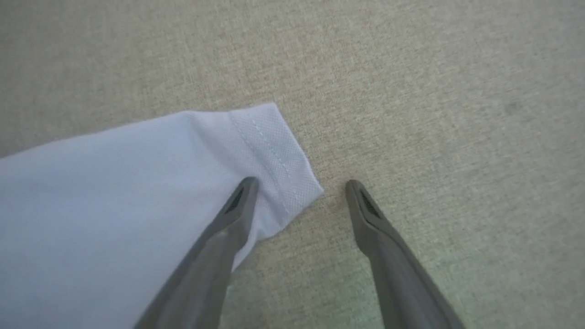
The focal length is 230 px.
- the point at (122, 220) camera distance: 10.5 cm
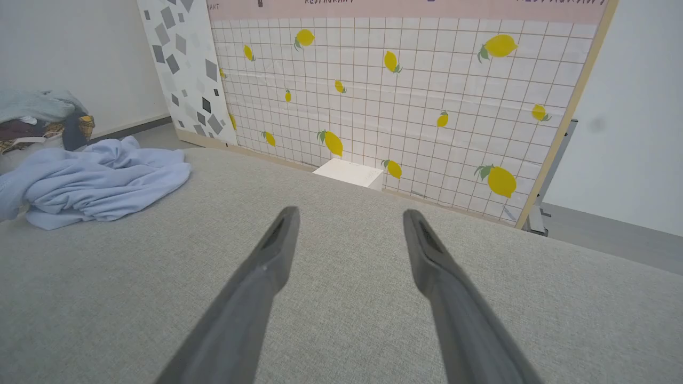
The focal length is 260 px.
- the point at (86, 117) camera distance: 119.5 cm
